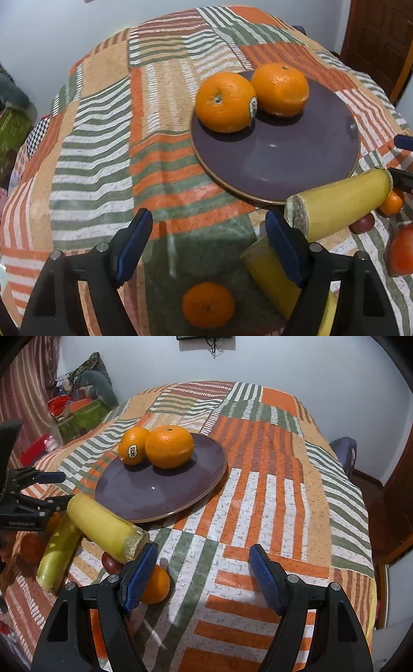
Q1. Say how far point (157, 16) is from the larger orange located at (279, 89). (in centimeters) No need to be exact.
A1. 115

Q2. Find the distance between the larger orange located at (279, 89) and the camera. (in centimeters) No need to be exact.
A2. 15

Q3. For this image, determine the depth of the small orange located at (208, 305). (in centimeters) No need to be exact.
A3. 9

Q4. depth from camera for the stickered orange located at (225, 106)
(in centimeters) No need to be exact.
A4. 16

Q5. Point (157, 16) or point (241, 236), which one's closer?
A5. point (241, 236)

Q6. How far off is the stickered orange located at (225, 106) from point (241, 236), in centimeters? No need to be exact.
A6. 11

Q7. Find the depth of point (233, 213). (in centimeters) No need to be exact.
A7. 15

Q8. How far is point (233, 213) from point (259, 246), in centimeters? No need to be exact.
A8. 4

